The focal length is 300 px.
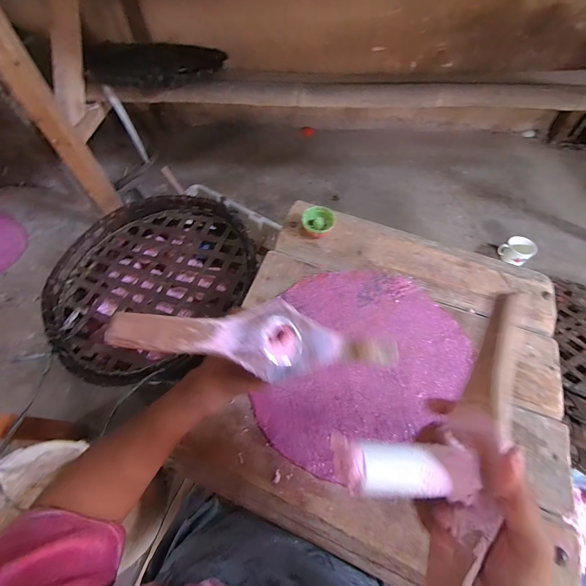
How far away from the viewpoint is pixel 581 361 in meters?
0.69

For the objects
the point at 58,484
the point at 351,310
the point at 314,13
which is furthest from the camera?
the point at 314,13

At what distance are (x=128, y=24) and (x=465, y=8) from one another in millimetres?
1178

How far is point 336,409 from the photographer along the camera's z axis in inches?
17.11

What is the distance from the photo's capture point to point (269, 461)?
0.40 meters

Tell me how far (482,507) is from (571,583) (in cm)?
28.0

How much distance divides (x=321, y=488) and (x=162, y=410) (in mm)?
223

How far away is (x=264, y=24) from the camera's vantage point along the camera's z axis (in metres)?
1.08

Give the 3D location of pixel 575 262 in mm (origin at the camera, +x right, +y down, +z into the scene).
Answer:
(922, -99, 969)

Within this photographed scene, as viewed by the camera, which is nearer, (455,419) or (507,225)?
(455,419)

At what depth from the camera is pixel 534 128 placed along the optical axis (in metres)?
1.29

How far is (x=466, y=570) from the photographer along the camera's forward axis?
218mm

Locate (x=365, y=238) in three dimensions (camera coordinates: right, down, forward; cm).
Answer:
(14.3, -10.8, 59.3)

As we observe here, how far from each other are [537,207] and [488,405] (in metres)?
1.25

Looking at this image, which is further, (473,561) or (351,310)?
(351,310)

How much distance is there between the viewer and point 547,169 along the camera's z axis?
1.20 meters

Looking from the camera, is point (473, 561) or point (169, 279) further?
point (169, 279)

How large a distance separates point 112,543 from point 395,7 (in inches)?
60.01

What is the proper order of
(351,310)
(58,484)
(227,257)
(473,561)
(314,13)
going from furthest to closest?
(314,13)
(227,257)
(351,310)
(58,484)
(473,561)

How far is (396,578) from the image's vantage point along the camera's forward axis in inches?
14.06

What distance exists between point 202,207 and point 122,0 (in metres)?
0.91

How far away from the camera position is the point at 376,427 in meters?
0.42

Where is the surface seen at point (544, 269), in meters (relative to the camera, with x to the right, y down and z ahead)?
(0.833, -0.077, 0.987)
